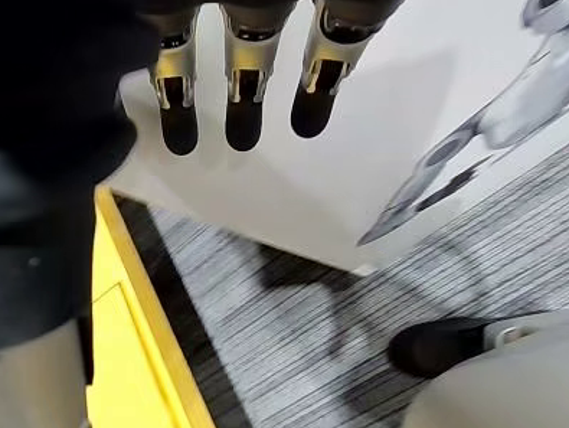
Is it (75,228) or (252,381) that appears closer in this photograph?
(75,228)

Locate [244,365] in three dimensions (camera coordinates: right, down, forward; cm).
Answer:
(-6.1, 22.3, 63.4)

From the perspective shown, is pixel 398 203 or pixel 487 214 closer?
pixel 398 203

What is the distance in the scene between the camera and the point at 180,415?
0.45 m

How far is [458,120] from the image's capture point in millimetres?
312

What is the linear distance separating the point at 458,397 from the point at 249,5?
13.4 cm

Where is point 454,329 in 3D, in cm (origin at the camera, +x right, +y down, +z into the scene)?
(18.2, 12.7, 51.2)

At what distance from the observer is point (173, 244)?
27.66 inches

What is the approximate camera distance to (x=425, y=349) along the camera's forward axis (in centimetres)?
52.6

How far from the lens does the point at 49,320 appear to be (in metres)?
0.06

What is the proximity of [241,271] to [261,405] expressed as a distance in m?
0.19

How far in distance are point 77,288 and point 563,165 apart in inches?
23.22

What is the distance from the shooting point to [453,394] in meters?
0.15

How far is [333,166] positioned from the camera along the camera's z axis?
0.28m

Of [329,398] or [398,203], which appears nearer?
[398,203]

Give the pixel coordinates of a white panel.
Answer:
(458, 26)

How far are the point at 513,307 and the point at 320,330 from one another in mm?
224

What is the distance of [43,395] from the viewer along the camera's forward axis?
2.42 inches
